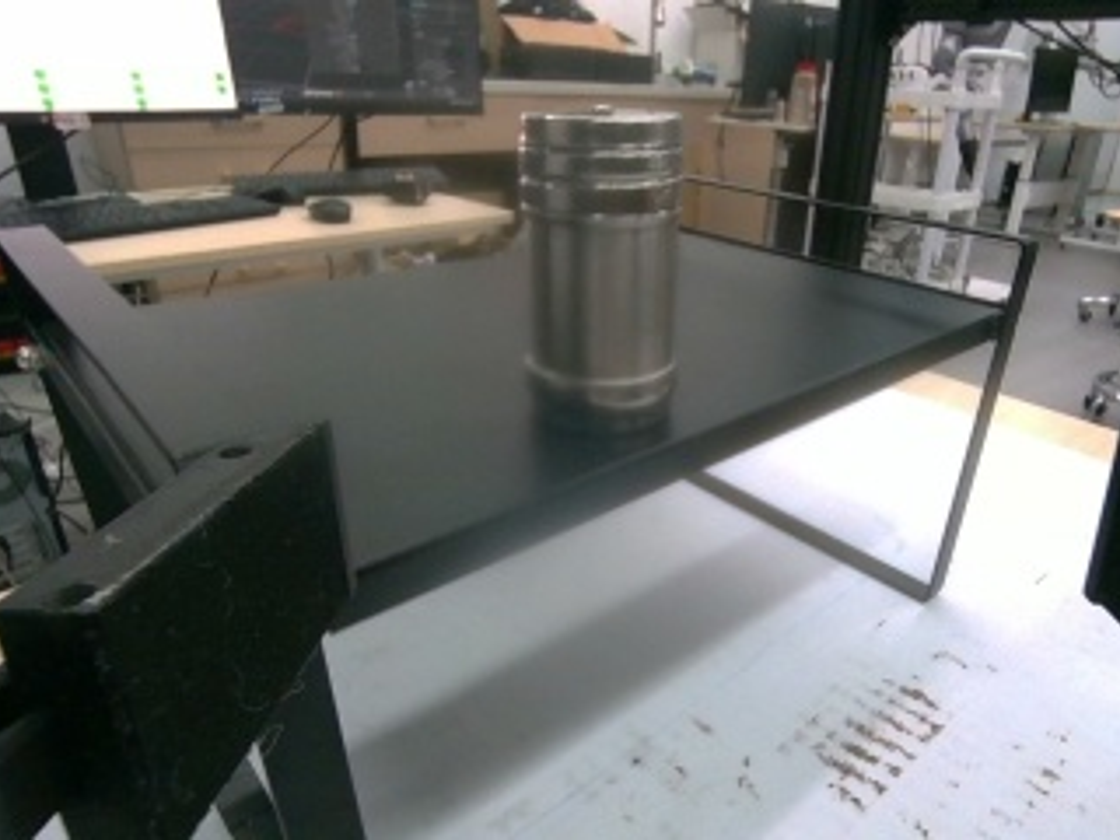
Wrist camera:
- how wide is the shiny steel canister, more than 10 mm? Return a boolean.
- true
- Find the depth of the shiny steel canister. Give it in millimetres.
- 172 mm
- How long does the shiny steel canister measure from end to end (millimetres)?
- 81 mm
